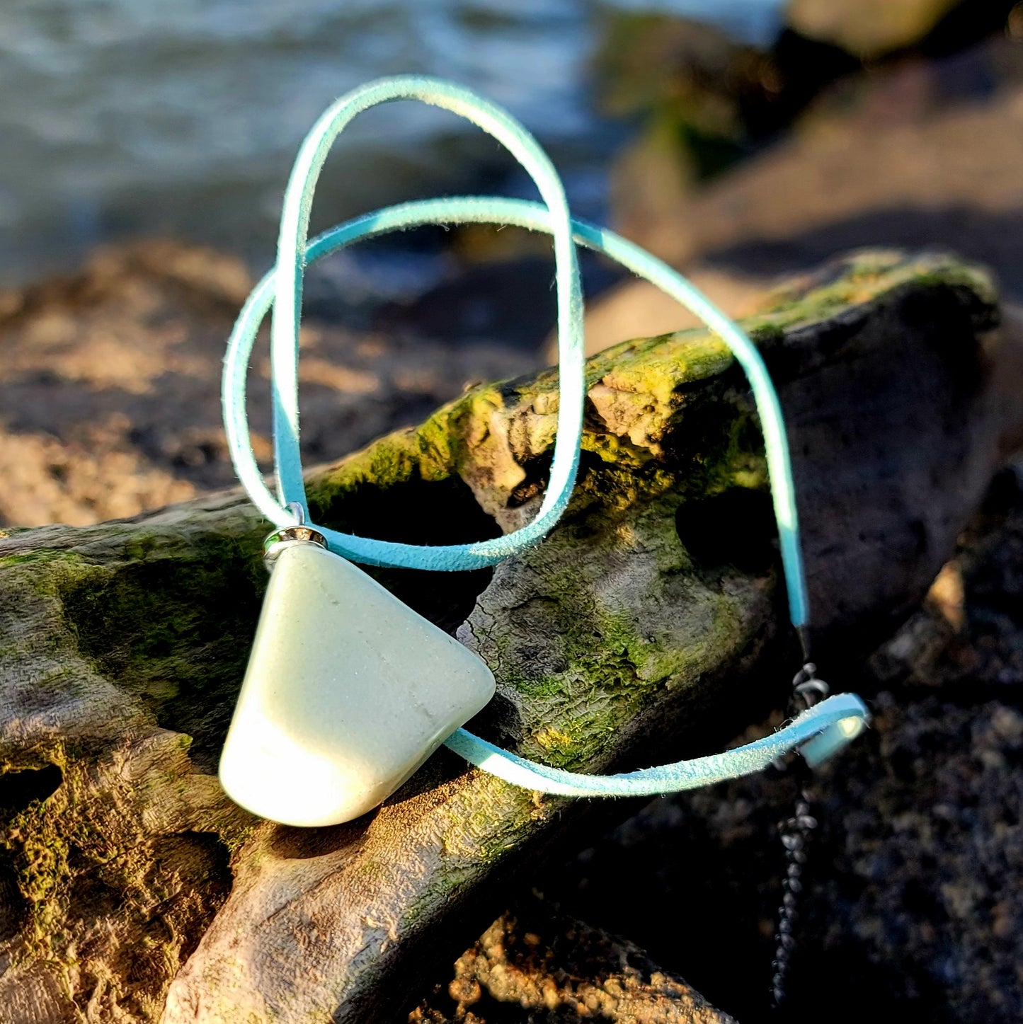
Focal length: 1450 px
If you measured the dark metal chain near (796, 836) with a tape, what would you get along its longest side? 5.6 cm
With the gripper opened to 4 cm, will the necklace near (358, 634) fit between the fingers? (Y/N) N
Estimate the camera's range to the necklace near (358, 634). 19.2 cm
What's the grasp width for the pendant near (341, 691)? 3.3 cm
